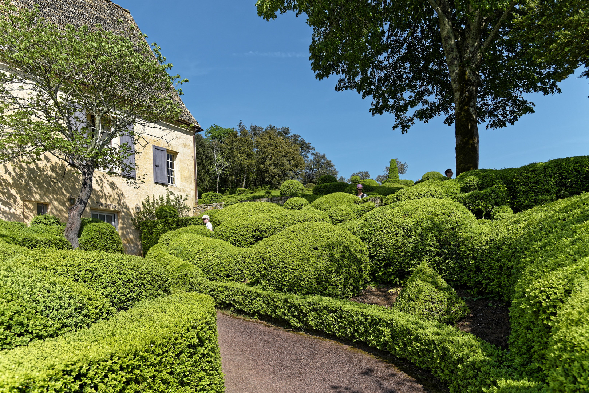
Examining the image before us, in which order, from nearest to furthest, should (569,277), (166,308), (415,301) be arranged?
1. (569,277)
2. (166,308)
3. (415,301)

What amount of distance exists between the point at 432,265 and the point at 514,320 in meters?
3.14

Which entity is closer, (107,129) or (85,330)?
(85,330)

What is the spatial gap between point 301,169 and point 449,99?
1210 inches

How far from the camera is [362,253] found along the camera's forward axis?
6668 mm

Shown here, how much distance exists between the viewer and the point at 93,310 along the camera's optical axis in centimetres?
379

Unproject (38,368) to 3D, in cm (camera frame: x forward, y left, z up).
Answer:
(233, 188, -126)

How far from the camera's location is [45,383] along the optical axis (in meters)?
2.28

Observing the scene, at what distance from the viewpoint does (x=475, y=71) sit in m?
10.6

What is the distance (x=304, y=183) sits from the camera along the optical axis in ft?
179

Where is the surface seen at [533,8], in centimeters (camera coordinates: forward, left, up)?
(1016, -765, 602)

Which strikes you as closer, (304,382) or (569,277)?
(569,277)

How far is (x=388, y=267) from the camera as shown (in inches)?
271

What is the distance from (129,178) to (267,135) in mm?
33085

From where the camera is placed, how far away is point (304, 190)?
23250 mm

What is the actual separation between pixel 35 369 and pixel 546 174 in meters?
9.01

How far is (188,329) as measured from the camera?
3.44 m

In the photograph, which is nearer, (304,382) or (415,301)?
(304,382)

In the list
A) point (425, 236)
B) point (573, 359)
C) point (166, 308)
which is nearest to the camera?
point (573, 359)

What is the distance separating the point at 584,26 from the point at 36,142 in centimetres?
1660

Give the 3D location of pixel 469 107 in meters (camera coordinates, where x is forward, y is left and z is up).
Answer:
(10.43, -5.74, 2.93)

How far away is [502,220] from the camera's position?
6.16 meters

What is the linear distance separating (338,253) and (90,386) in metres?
4.50
